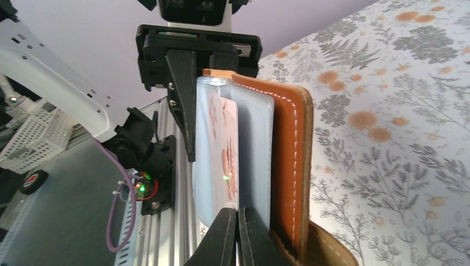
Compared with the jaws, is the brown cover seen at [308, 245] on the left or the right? right
